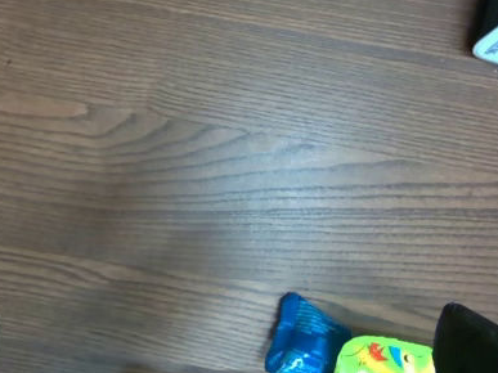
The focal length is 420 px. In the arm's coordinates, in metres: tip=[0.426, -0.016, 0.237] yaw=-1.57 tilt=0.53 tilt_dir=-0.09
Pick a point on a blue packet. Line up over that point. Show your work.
Blue packet: pixel (309, 337)
Spot straight below the gripper: (190, 242)
Gap right in the image ~ 0.090 m
Gap up in the image ~ -0.068 m
Image right, in the arm's axes = (cos(yaw), sin(yaw)) = (cos(-1.57), sin(-1.57)) = (0.001, -1.000)
Image up, in the arm's axes = (-sin(yaw), cos(yaw)) = (1.000, 0.001)
Move = gap right * image right + gap up * image up = 0.090 * (0.001, -1.000) + (-0.068) * (1.000, 0.001) = (-0.068, -0.090) m
Target = tip + move = (0.426, -0.016) + (-0.068, -0.090) = (0.358, -0.106) m
Distance to move = sqrt((-0.068)**2 + (-0.090)**2) = 0.113 m
Lined up before the move (within 0.02 m)? 0.113 >= 0.02, so no
